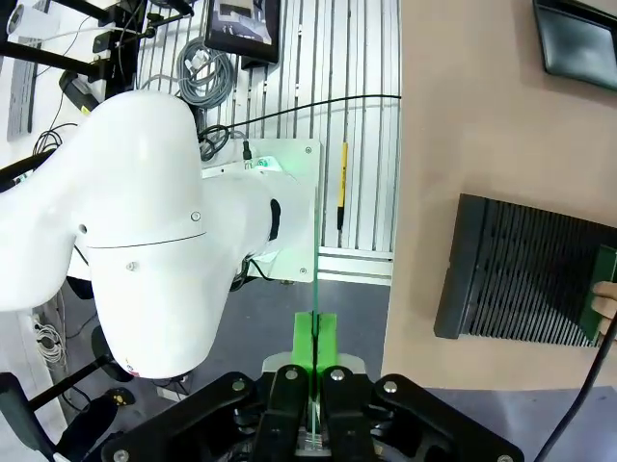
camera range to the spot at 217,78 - 589 mm
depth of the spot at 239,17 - 495 mm
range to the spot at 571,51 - 326 mm
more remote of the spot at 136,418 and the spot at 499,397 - the spot at 136,418
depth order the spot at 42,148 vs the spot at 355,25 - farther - the spot at 42,148
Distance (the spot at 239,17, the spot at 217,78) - 131 mm
